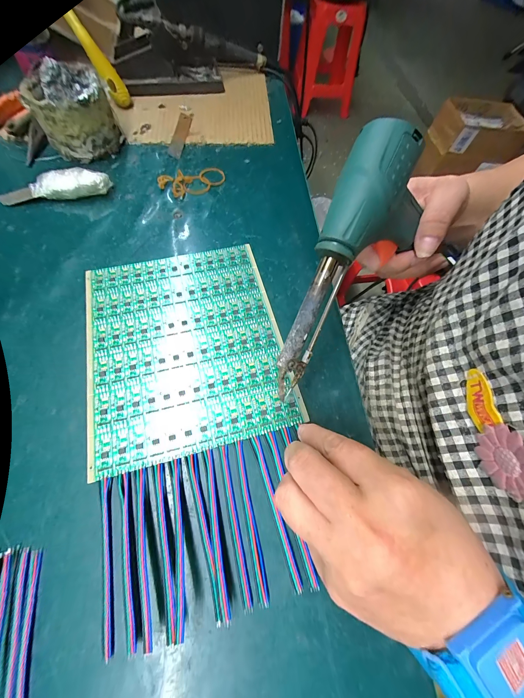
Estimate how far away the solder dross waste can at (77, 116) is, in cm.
31.4
